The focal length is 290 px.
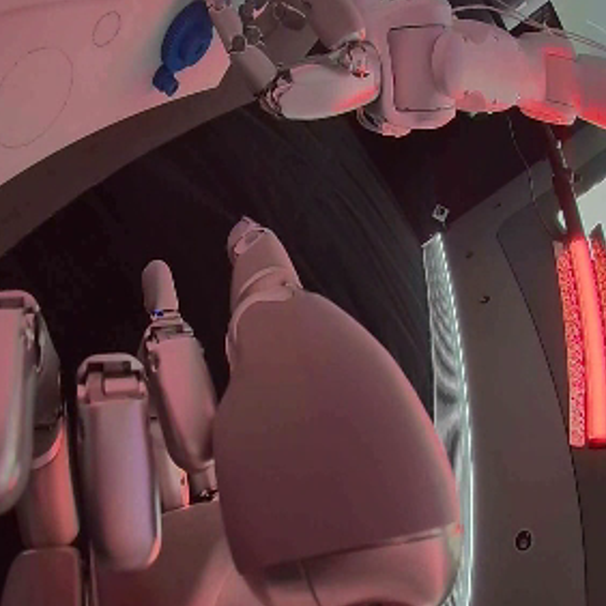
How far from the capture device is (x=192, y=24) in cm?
19.7

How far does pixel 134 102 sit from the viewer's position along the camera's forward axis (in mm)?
222

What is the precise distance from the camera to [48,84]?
117 mm

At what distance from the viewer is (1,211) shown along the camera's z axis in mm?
149

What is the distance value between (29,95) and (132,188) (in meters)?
0.229

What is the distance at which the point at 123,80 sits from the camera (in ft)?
0.613

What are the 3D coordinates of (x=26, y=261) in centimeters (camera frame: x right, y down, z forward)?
(-26.7, -4.0, 19.6)

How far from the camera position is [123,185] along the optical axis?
0.313 metres

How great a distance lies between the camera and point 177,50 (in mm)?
206

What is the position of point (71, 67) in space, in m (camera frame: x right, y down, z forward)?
(-0.143, -0.133, 0.127)

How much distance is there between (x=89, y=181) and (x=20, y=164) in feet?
0.442

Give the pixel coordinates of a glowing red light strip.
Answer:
[589, 342]

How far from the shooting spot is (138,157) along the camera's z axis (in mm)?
337

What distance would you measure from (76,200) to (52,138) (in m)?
0.117

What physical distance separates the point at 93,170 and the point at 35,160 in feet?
0.393
